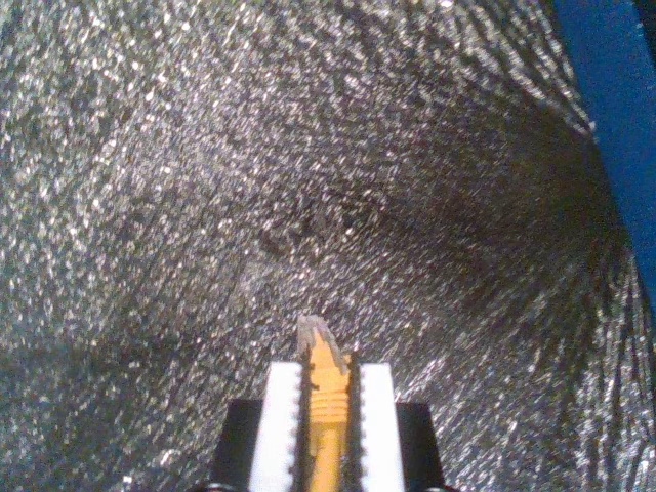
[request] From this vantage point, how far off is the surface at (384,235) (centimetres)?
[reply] Roughly 30.6 cm from the viewpoint.
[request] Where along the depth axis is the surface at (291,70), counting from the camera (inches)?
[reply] Approximately 11.9 in.
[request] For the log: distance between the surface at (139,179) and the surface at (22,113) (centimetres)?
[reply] 5.8 cm
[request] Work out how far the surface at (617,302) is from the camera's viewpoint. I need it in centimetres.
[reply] Roughly 32.5 cm from the viewpoint.
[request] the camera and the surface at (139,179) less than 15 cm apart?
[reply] No
